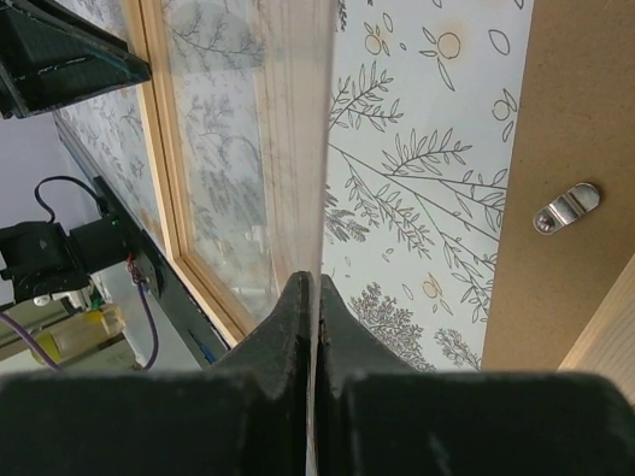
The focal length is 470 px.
pixel (27,293) or pixel (380,71) nearer to camera
Use a full sentence.
From the camera's viewpoint, the closer of pixel (27,293) and pixel (380,71) is pixel (380,71).
Which one's nearer, pixel (217,229) or pixel (466,297)? Use a full sentence.
Checking pixel (217,229) against pixel (466,297), the one with less depth is pixel (466,297).
Range to pixel (75,21)? Roughly is fine. Tell me briefly.
Pixel (75,21) appears at a camera distance of 11in.
Please report the distance between the lens and pixel (3,303). Roughly is fine. Use a full sentence.
As far as I can tell, pixel (3,303) is 20in from the camera.
